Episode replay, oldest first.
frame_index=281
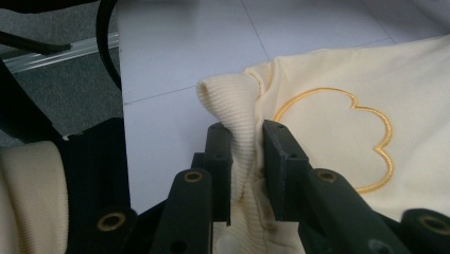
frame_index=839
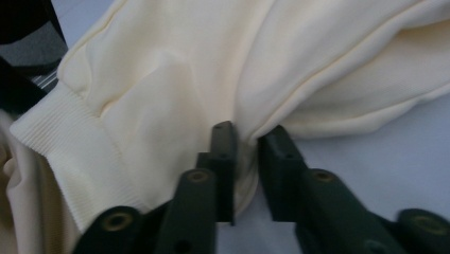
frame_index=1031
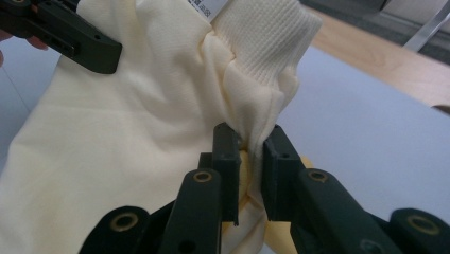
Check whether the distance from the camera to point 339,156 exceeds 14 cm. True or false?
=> True.
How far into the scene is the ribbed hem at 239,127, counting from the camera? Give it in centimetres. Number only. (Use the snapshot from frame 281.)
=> 9.6
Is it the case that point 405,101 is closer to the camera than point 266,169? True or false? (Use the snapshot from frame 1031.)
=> False.
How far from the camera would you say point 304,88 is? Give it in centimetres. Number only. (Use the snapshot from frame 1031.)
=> 25.3
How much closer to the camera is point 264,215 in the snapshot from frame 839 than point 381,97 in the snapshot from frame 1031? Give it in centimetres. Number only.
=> 12.2
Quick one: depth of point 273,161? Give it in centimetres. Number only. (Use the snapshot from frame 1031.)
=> 7.8
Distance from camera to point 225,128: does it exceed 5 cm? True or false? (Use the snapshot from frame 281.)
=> True.
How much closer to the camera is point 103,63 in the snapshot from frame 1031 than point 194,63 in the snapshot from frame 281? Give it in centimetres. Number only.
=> 4.1
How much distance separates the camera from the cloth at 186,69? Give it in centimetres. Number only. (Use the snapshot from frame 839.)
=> 11.6
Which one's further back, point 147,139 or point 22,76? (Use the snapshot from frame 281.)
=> point 22,76
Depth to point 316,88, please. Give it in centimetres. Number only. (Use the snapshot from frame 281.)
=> 15.0
